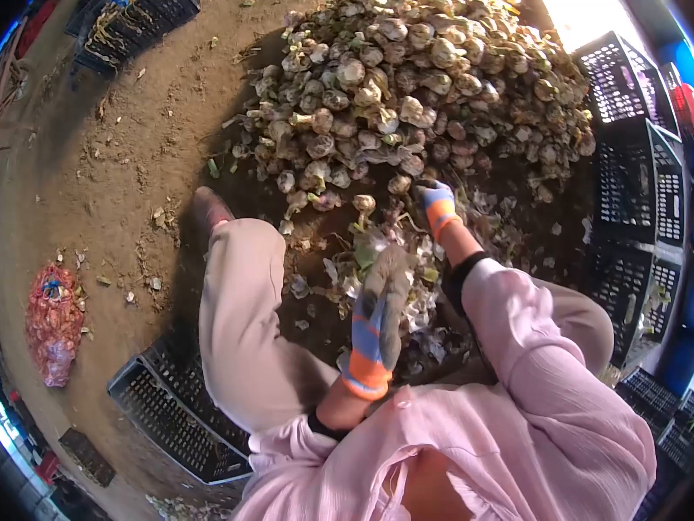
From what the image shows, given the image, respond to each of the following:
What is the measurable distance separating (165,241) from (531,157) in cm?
101.2

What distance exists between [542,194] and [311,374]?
695 mm

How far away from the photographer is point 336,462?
0.20 meters

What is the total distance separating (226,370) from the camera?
0.26 meters

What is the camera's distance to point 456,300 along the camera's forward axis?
1.266 ft

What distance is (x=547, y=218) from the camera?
0.59 m

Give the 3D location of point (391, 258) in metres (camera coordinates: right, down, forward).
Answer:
(0.049, -0.002, 0.289)

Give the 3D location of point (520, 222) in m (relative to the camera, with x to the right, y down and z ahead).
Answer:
(0.476, -0.102, 0.611)

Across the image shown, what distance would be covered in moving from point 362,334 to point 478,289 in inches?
7.04

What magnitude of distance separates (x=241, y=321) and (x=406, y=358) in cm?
51.3

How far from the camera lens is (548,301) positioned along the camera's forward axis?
0.25 meters

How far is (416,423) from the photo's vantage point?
189 mm

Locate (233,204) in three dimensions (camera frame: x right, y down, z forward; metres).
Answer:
(-0.282, -0.138, 0.607)

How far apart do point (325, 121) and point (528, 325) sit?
448 millimetres

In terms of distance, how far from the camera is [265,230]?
0.53 meters

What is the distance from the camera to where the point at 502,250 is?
1.989ft

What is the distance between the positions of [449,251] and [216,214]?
0.48 meters

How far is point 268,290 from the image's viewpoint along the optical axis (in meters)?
0.41
